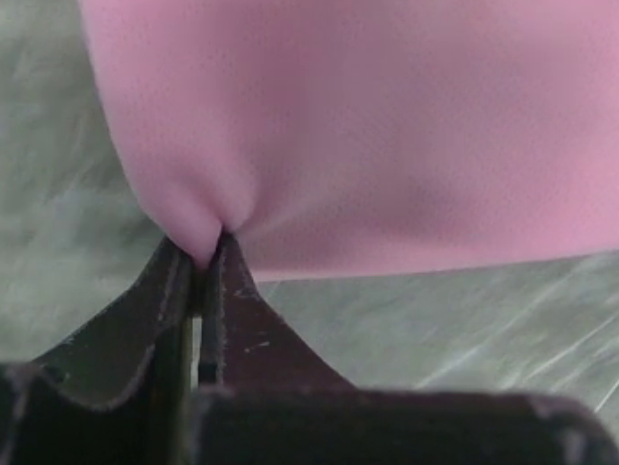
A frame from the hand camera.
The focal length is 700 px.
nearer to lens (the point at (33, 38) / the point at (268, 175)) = the point at (33, 38)
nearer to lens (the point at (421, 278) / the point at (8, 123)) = the point at (8, 123)
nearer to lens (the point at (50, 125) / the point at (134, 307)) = the point at (134, 307)
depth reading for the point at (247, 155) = 135mm
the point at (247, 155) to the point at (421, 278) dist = 66mm
